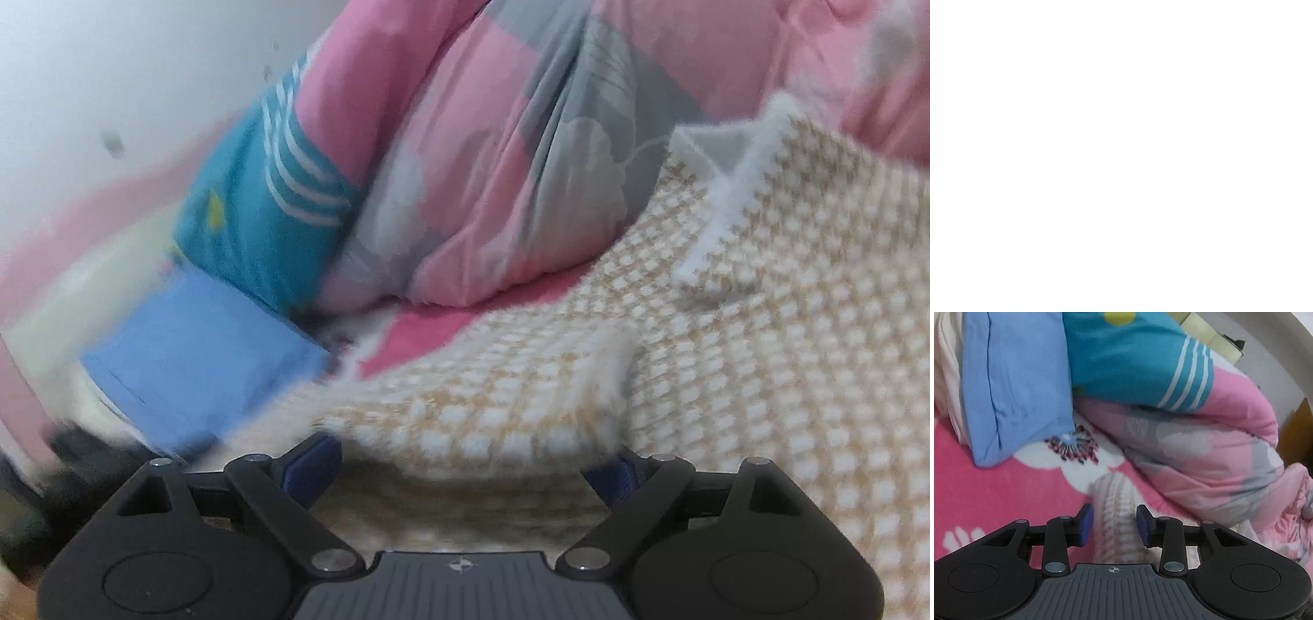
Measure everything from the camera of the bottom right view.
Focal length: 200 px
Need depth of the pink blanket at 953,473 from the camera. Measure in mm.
Approximately 122 millimetres
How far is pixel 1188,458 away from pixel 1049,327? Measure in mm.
Approximately 346 millimetres
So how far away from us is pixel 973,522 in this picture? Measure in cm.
Approximately 10.9 centimetres
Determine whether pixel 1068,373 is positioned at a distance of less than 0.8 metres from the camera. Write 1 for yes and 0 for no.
1
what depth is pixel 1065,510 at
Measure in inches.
Approximately 7.7 inches
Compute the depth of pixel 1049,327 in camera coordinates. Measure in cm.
Approximately 25.0 centimetres
